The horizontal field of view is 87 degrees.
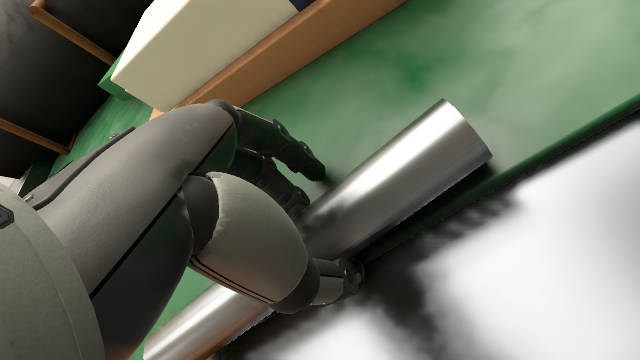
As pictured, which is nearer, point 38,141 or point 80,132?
point 38,141

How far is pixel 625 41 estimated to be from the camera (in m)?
0.115

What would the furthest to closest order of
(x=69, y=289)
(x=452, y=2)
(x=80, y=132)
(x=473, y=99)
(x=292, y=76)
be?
(x=80, y=132) > (x=292, y=76) > (x=452, y=2) > (x=473, y=99) > (x=69, y=289)

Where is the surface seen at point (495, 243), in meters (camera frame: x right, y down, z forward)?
(0.062, 0.023, 0.120)

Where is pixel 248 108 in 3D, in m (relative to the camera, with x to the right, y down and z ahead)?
(-0.058, -0.058, 0.274)

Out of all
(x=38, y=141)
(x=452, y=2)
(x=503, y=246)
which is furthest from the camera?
(x=38, y=141)

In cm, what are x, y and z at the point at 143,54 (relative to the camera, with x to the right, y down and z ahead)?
(-13.0, -9.3, 24.9)

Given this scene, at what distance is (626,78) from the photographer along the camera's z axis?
0.362 ft

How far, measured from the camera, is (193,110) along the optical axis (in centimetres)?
9.8

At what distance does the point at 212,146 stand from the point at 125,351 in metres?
0.050

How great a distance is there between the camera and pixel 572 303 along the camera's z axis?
0.100 m

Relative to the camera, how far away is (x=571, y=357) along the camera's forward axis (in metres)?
0.095

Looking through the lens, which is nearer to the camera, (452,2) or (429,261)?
(429,261)

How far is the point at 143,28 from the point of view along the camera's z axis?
0.277 metres

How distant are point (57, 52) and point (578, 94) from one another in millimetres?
744

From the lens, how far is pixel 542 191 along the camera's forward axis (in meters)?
0.118

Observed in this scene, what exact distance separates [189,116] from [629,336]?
132 mm

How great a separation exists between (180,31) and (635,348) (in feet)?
0.891

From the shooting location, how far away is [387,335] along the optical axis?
0.427ft

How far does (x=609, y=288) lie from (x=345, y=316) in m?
0.091

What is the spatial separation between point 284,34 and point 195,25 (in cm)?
6.1

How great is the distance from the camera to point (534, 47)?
0.136 meters

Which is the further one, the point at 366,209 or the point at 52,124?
the point at 52,124
